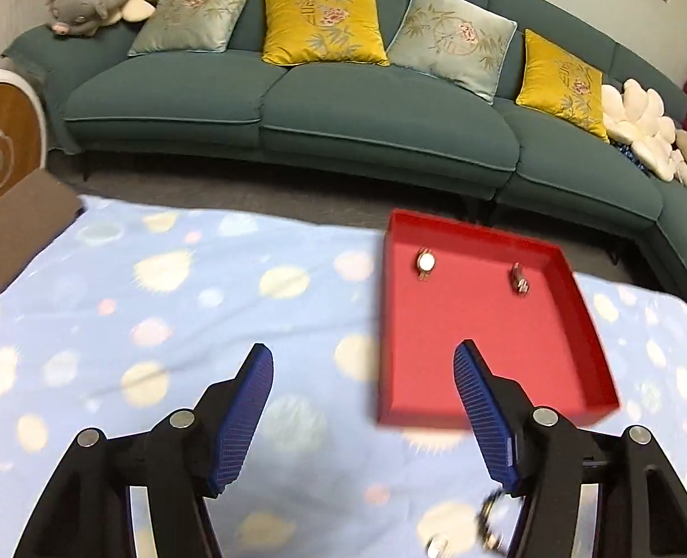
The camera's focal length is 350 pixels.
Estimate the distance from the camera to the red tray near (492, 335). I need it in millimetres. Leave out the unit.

349

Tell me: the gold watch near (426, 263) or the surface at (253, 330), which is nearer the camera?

surface at (253, 330)

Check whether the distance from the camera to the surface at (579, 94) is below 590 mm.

No

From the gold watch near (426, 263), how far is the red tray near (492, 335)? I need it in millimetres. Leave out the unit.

110

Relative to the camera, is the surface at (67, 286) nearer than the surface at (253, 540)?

No

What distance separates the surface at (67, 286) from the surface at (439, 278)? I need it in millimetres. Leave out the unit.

434

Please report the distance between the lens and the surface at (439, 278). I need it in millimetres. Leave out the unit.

396

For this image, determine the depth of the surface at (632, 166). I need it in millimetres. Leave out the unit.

897

